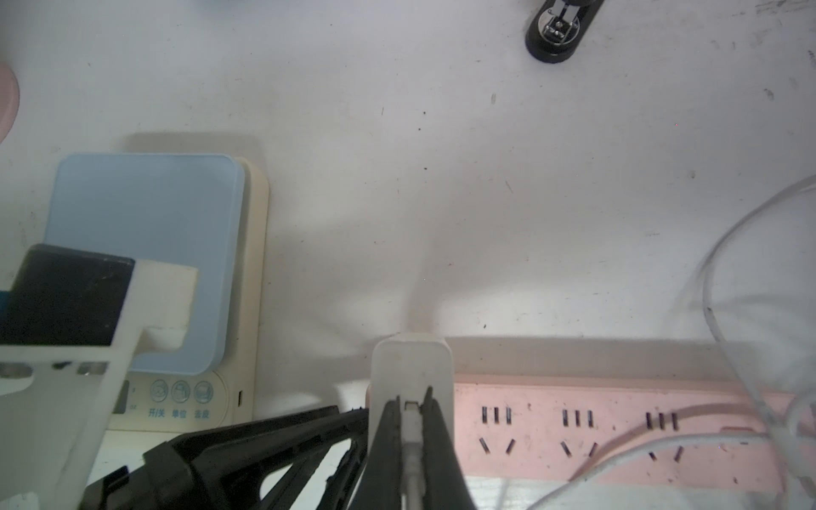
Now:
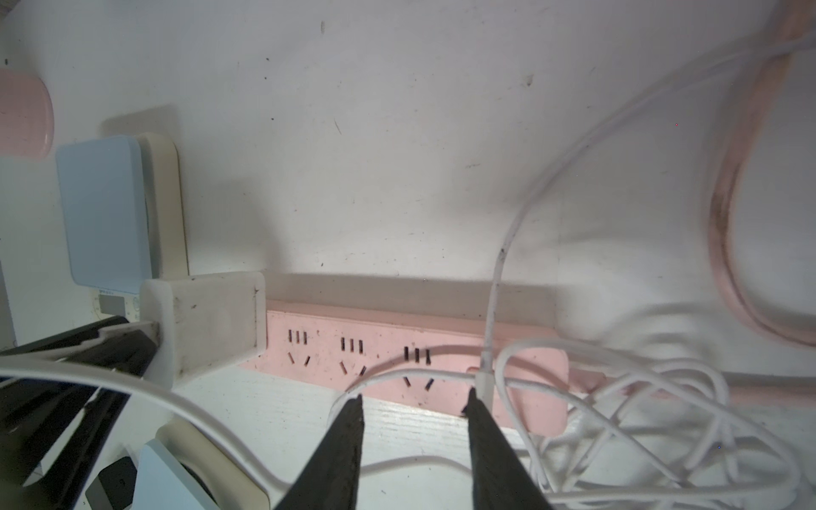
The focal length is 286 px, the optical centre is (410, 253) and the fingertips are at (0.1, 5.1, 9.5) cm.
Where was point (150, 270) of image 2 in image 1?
[225, 334]
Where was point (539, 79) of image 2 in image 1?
[701, 174]
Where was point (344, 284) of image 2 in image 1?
[515, 348]
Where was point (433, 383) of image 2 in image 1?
[683, 451]
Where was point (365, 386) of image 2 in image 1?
[613, 467]
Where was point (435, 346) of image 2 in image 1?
[682, 408]
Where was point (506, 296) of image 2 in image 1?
[698, 354]
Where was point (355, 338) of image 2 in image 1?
[583, 408]
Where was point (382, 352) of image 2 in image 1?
[619, 423]
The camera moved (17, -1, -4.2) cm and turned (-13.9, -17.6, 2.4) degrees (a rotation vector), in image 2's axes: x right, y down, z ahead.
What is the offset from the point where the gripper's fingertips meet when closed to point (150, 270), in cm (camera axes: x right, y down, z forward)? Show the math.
Same point in image 1: (225, 334)
Lens distortion: small
Corrected for the turn = (225, 334) rotated by (13.9, 17.6, -2.4) degrees = (338, 261)
Disparity in x = 338 − 150 = 188 px
Pixels from centre = 338 − 410 = -72 px
Depth = (focal length × move right − pixels from centre × move ahead) / disparity = (286 × 17 − (-72) × (-4.2)) / 188 = (4862 − 302.4) / 188 = 4559.6 / 188 = 24.3 cm
Right of the camera = (x − centre x) × depth / focal length = (150 − 410) × 24.3 / 286 = -22.1 cm
Down from the camera = (y − centre y) × depth / focal length = (270 − 253) × 24.3 / 286 = 1.4 cm
From the fingertips = (right, down, depth) − fingertips = (-22.1, 1.4, 24.3) − (0.1, 5.1, 9.5) = (-22.2, -3.7, 14.8) cm
Between the fingers? no
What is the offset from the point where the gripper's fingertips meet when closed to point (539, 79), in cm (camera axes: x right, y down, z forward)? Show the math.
Same point in image 1: (701, 174)
Lens distortion: small
Corrected for the turn = (701, 174) rotated by (13.9, 17.6, -2.4) degrees = (1054, -14)
Disparity in x = 1054 − 539 = 515 px
Pixels from centre = 1054 − 410 = 644 px
Depth = (focal length × move right − pixels from centre × move ahead) / disparity = (286 × 17 − 644 × (-4.2)) / 515 = (4862 − (-2704.8)) / 515 = 7566.8 / 515 = 14.7 cm
Right of the camera ≈ 6.6 cm
Down from the camera ≈ -8.3 cm
From the fingertips = (right, down, depth) − fingertips = (6.6, -8.3, 14.7) − (0.1, 5.1, 9.5) = (6.5, -13.4, 5.2) cm
Between the fingers? no
